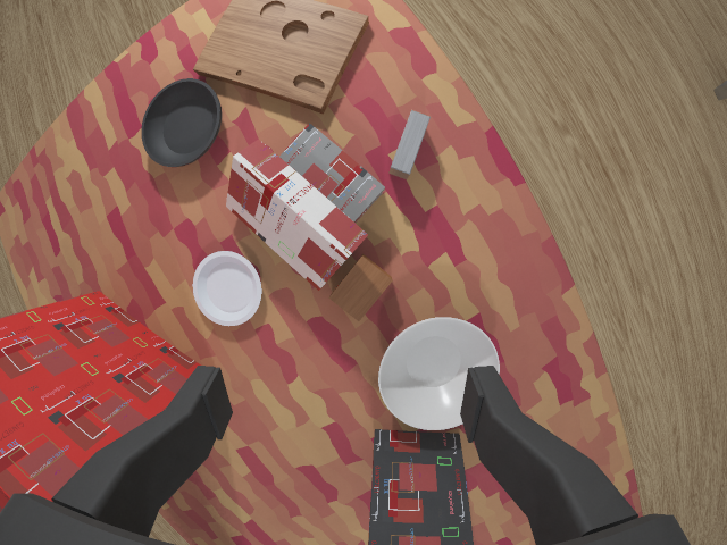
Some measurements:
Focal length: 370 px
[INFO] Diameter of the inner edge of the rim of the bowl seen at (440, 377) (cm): 11 centimetres
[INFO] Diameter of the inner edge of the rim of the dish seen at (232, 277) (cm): 6 centimetres
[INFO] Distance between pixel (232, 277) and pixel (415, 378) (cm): 21 centimetres
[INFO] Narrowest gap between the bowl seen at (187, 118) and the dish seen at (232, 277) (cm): 9 centimetres
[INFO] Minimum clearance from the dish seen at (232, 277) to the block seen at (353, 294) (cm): 7 centimetres
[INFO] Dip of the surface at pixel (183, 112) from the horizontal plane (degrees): 0°
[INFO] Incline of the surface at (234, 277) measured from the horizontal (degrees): 0°
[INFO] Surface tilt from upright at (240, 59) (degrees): 90°
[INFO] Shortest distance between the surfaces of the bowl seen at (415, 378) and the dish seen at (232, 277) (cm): 13 centimetres
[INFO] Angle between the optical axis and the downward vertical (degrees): 7°
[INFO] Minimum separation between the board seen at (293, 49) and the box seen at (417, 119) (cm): 8 centimetres
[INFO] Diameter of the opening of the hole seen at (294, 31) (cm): 3 centimetres
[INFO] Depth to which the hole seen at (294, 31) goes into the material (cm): 1 centimetre
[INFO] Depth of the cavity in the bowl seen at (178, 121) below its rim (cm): 2 centimetres
